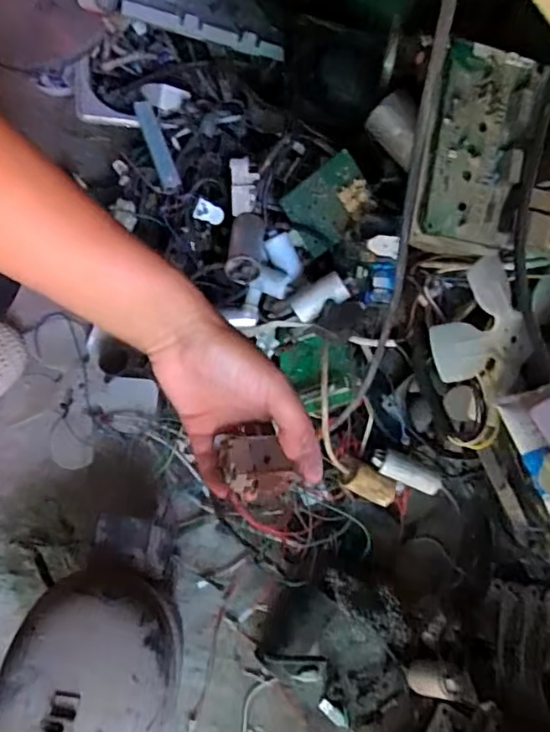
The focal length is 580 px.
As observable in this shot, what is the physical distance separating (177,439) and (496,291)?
0.37 metres

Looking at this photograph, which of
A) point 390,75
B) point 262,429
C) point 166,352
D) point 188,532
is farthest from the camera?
point 188,532

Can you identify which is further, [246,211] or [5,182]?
[246,211]

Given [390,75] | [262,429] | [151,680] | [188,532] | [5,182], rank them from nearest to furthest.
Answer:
[5,182] → [262,429] → [151,680] → [390,75] → [188,532]

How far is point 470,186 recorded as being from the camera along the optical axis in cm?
48.8

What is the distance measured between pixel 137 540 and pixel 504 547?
1.200 ft

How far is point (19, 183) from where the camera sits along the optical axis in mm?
328

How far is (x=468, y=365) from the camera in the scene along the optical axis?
0.54m

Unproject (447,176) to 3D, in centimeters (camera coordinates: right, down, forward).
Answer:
(14.3, -15.8, 48.2)

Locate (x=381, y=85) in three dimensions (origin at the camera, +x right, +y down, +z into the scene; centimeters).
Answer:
(11.1, -29.3, 60.0)

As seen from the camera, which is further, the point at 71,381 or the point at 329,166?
the point at 71,381

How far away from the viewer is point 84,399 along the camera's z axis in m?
0.68

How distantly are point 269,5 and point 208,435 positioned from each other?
0.51m

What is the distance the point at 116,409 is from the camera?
0.68 metres

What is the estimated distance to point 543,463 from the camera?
440 millimetres

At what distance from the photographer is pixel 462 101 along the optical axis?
18.77 inches

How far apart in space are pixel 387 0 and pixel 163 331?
0.56 metres

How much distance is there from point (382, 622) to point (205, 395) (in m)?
0.35

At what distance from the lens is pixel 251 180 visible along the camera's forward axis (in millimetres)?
620

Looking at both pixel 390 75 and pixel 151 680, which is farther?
pixel 390 75

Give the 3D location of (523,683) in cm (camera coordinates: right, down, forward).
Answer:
(19.9, 25.4, 48.0)

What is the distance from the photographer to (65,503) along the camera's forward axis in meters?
0.67

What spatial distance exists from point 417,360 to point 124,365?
0.33m
